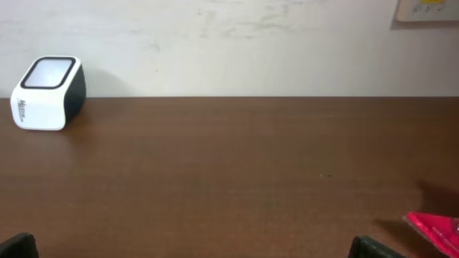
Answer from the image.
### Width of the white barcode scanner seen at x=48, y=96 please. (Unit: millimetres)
About 118 millimetres.

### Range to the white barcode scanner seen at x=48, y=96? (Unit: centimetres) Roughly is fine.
About 50 centimetres.

